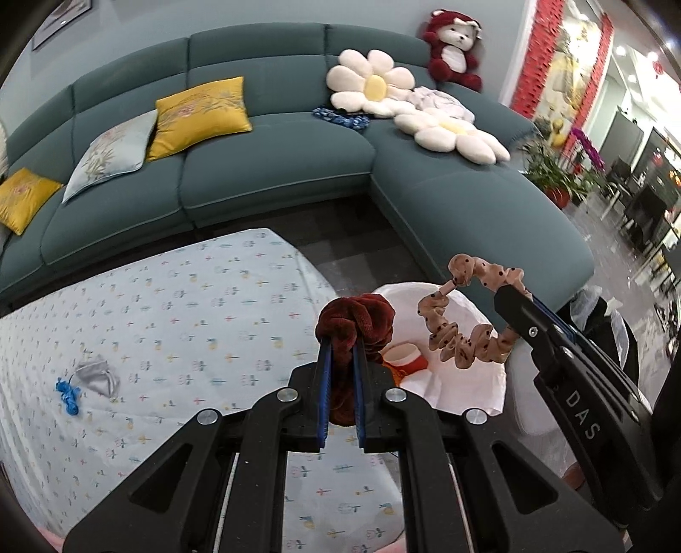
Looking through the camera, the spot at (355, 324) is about 11.7 cm away.
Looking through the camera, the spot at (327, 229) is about 114.1 cm away.
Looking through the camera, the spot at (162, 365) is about 30.4 cm away.
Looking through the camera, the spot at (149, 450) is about 22.1 cm away.
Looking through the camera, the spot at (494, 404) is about 28.7 cm away.
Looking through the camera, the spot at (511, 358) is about 54.5 cm away.
